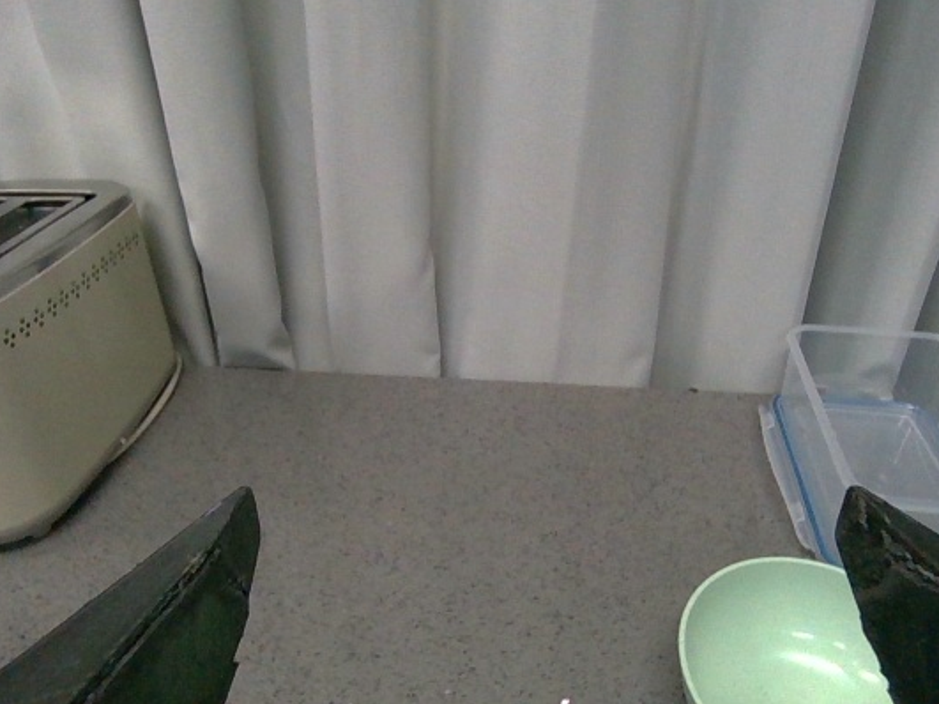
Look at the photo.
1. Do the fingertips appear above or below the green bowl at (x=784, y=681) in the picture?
Above
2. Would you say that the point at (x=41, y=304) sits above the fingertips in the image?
Yes
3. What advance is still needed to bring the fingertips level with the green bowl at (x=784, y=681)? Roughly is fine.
16 centimeters
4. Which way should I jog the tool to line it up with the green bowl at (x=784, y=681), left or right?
Right
